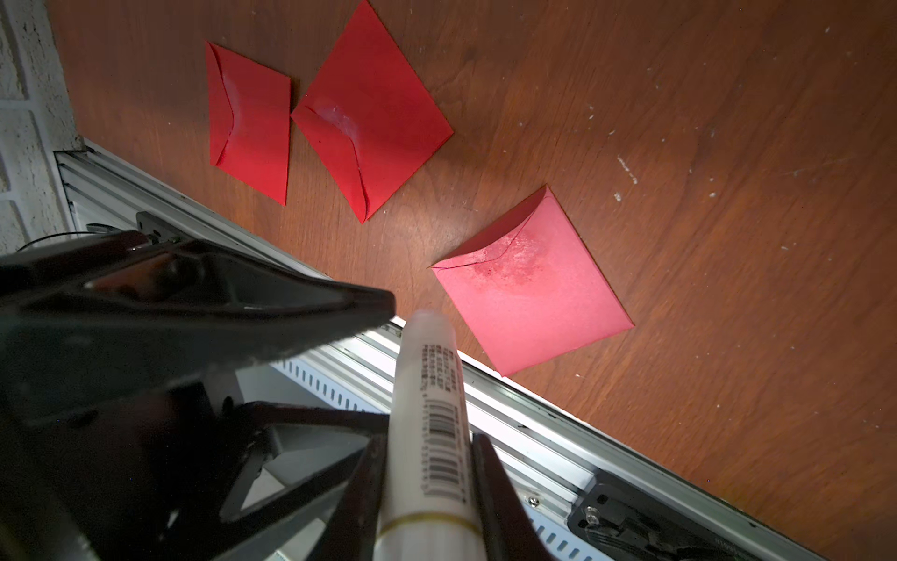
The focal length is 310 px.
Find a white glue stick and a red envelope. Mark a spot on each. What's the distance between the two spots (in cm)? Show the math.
White glue stick: at (428, 528), depth: about 6.5 cm
Red envelope: at (521, 279), depth: about 23.3 cm
Offset across the image: about 8.1 cm
Depth offset = 23.3 - 6.5 = 16.8 cm
Total distance = sqrt(offset across the image^2 + depth offset^2) = sqrt(8.1^2 + 16.8^2) = 18.7 cm
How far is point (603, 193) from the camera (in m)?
0.20
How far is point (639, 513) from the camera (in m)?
0.26
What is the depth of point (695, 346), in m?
0.20
